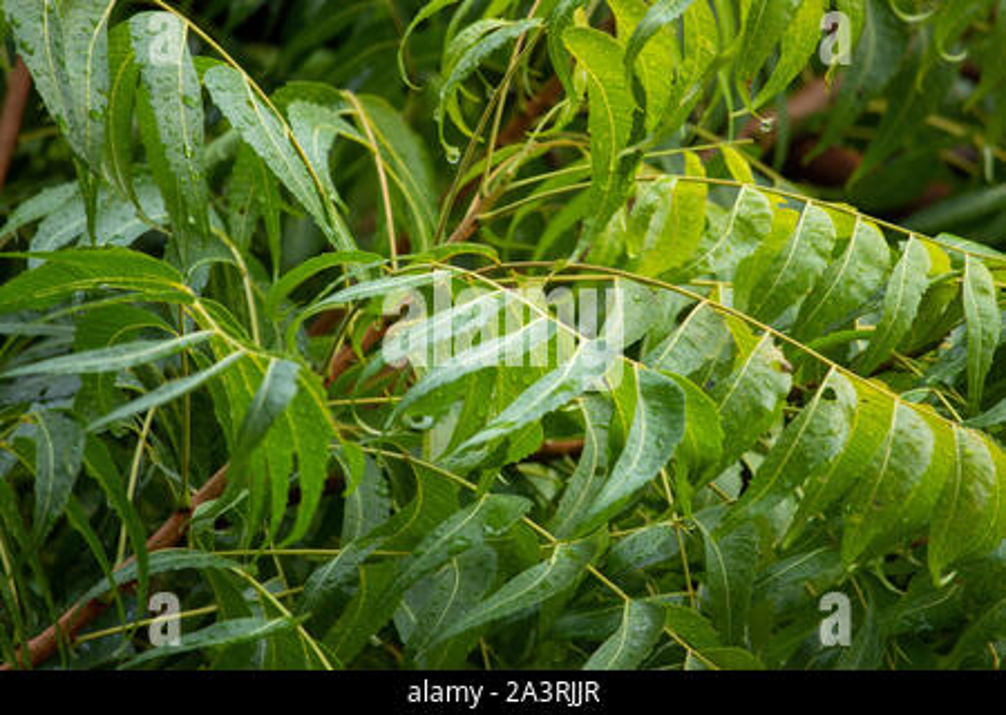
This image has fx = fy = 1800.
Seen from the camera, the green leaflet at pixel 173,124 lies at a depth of 50.6 cm.
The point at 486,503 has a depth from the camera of 53.9 cm.
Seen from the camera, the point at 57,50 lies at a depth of 49.4 cm.
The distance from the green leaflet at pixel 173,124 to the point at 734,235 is 17.8 cm.
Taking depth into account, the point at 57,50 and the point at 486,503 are 18.0 cm apart.
